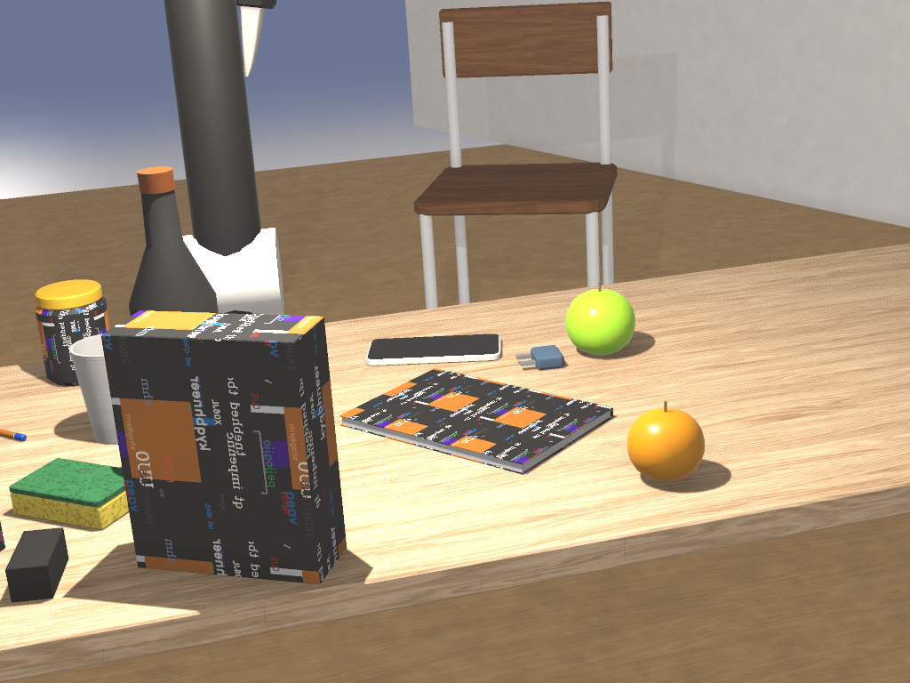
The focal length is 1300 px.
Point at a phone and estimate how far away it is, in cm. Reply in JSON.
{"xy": [434, 349], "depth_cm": 150.8}
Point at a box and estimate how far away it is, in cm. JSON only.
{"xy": [227, 443], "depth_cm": 100.5}
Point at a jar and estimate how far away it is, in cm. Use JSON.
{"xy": [68, 324], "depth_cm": 146.1}
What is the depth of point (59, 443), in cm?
133.2
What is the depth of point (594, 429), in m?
1.283
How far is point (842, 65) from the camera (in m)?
4.293
